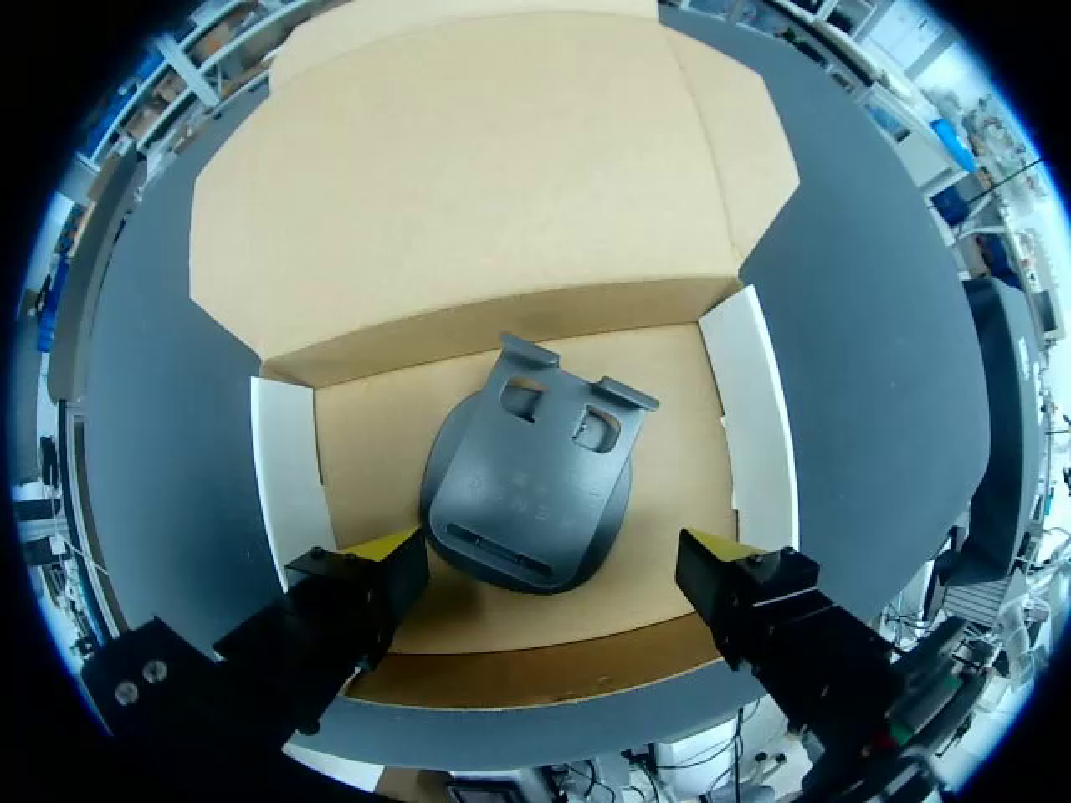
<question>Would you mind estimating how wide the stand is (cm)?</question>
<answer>8.6cm.</answer>
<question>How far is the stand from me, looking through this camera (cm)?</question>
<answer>13.3cm.</answer>
